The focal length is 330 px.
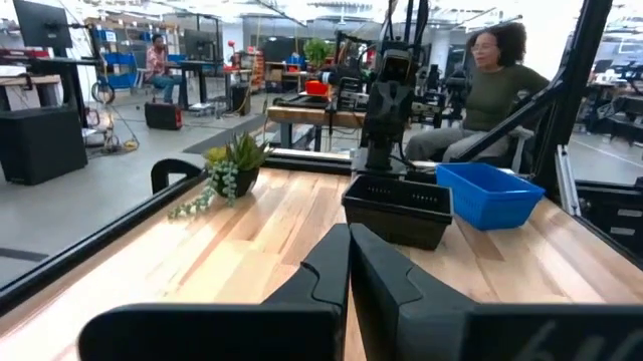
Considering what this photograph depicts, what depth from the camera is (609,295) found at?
1.277 feet

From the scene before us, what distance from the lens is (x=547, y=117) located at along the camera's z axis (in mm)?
683

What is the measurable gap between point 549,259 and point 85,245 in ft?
2.020

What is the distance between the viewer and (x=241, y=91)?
4762mm

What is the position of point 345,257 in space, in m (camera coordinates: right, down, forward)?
(0.005, 0.018, 0.078)

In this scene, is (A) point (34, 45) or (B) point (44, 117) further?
(A) point (34, 45)

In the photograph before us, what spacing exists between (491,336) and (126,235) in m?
0.509

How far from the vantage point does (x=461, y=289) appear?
1.259 ft

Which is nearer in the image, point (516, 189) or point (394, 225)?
point (394, 225)

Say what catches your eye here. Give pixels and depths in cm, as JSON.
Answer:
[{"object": "blue basket", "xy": [490, 194], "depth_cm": 49.8}, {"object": "table", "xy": [291, 233], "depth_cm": 48.8}, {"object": "black basket", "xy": [399, 209], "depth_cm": 45.4}]

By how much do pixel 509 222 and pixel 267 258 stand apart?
0.399 meters

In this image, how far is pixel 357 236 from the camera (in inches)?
3.65

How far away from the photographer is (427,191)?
53.2 cm

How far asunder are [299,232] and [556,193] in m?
0.561

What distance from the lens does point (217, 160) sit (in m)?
0.587

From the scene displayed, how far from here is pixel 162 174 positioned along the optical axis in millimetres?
660

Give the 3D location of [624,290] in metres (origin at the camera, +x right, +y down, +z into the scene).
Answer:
(0.375, 0.134, 0.402)

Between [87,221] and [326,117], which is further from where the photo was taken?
[87,221]
